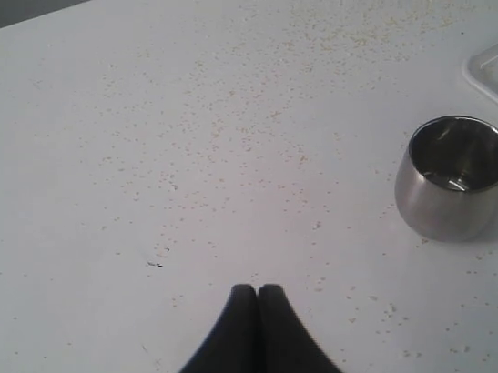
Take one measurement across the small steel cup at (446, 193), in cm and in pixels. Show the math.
Actual span ≈ 9.1 cm
Opposite edges: (430, 238), (475, 118)
Span in the image = √((475 - 430)² + (238 - 118)²) = 128 px
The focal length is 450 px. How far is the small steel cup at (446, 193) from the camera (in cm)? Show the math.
Depth = focal length · actual span / span in the image = 450 · 9.1 / 128 = 32.0 cm
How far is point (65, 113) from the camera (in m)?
0.50
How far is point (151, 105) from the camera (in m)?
0.49
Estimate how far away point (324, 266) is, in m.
0.35
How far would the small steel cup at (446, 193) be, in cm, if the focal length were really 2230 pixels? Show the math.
Depth = focal length · actual span / span in the image = 2230 · 9.1 / 128 = 158.5 cm
